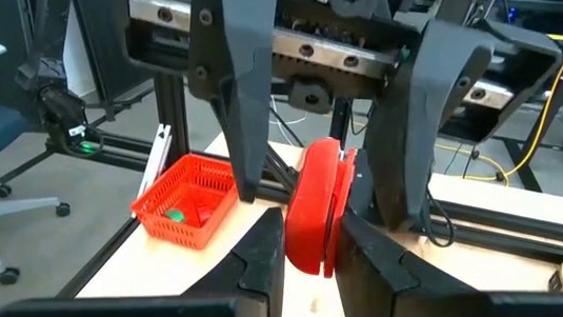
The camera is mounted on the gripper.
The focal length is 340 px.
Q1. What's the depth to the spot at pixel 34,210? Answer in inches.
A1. I'd say 66.5 in.

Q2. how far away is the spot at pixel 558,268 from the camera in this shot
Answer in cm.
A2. It's roughly 48.7 cm from the lens.

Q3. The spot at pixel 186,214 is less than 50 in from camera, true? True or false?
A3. True.

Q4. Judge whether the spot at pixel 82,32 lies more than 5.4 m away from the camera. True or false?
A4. False.

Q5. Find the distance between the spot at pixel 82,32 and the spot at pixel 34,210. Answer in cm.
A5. Looks like 140.2 cm.

